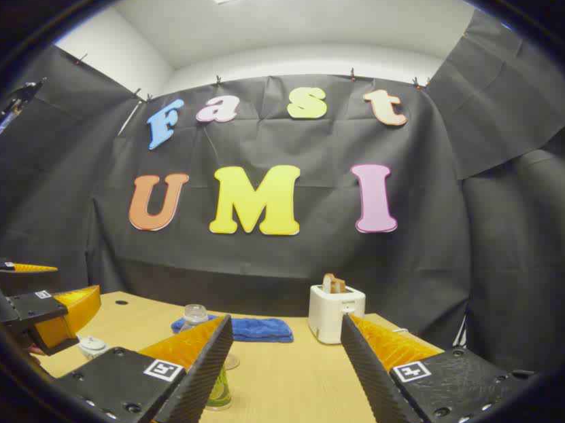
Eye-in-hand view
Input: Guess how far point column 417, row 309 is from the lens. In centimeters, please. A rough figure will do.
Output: The estimated depth of point column 417, row 309 from the camera is 61 centimeters.
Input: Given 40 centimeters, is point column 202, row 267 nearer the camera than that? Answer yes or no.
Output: No
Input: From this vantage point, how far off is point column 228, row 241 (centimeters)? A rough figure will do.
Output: In this image, the depth of point column 228, row 241 is roughly 82 centimeters.
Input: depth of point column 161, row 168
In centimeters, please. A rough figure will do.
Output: The depth of point column 161, row 168 is 101 centimeters.
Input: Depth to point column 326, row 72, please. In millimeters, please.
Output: The camera sees point column 326, row 72 at a depth of 1274 millimeters.
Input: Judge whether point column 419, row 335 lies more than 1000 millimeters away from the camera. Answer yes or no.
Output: No
